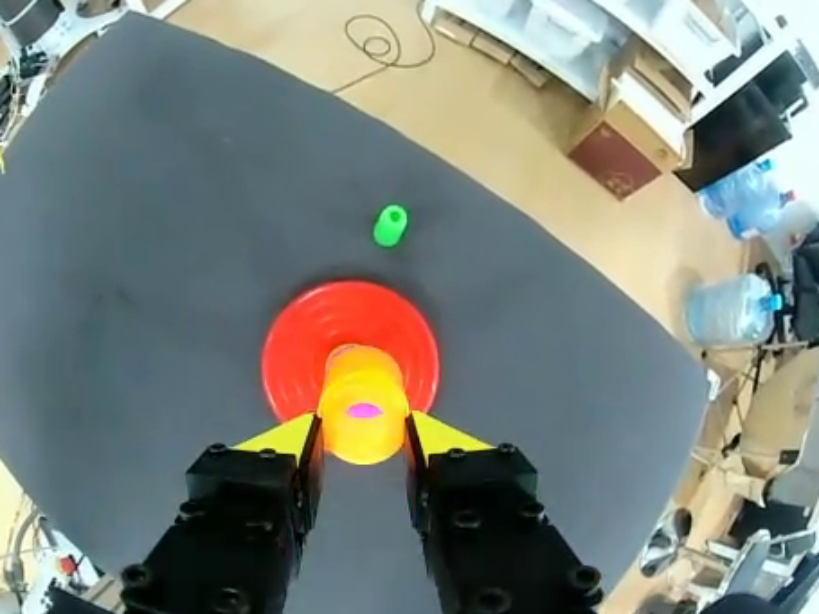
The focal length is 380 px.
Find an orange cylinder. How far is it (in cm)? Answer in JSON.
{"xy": [364, 407], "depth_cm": 10.9}
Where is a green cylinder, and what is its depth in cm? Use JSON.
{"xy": [391, 224], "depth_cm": 35.3}
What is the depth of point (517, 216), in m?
0.426
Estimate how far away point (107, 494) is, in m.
0.311
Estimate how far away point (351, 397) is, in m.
0.111
